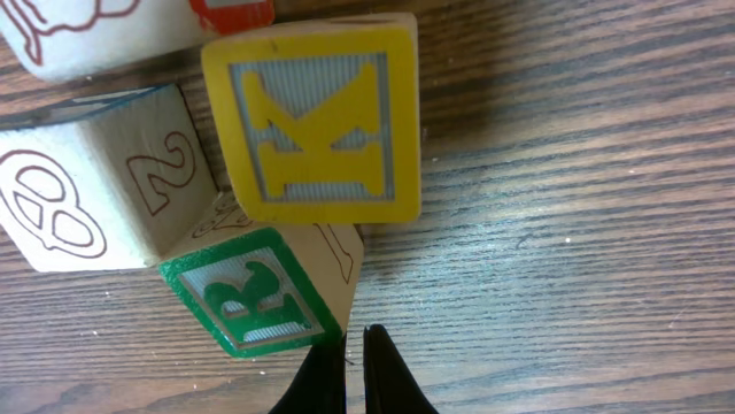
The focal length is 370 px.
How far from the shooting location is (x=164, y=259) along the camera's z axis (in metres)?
0.07

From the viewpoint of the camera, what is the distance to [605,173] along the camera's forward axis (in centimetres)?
8.4

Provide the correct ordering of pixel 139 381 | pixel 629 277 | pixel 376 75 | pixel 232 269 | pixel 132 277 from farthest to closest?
1. pixel 139 381
2. pixel 132 277
3. pixel 629 277
4. pixel 232 269
5. pixel 376 75

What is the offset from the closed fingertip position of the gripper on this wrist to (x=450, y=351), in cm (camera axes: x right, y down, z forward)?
(2.8, 1.2, 2.4)

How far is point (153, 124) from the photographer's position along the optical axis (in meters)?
0.08

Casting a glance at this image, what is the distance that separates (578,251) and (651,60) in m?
0.05

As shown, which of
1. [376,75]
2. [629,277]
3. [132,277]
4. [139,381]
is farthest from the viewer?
[139,381]

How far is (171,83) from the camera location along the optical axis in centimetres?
8.6

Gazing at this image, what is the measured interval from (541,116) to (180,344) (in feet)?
0.45

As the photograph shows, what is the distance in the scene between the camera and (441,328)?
0.11 meters

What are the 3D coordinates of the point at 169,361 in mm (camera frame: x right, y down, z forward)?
(-74, 59, 140)

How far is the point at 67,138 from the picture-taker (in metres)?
0.06

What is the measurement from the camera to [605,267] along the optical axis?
0.315 feet

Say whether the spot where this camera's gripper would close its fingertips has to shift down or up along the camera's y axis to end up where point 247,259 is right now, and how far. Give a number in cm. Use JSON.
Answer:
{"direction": "up", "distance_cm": 2.5}

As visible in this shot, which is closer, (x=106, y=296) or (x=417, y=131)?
(x=417, y=131)

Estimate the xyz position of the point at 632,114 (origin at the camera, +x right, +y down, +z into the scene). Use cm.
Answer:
(5.6, -1.9, 7.7)

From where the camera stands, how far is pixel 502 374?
0.397ft

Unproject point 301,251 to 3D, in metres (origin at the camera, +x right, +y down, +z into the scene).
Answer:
(-0.012, 0.009, 0.072)

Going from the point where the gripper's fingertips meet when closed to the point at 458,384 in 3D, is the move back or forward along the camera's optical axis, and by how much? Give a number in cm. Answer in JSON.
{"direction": "forward", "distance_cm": 3.1}

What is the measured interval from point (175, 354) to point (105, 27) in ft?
0.40

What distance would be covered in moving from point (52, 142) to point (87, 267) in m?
0.03

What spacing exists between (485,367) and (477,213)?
58mm

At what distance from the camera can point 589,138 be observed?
0.264 ft

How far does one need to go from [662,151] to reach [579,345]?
6.2 centimetres

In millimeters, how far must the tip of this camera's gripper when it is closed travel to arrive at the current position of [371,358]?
22

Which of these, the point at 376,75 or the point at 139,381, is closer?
the point at 376,75

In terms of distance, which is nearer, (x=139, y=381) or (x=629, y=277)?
(x=629, y=277)
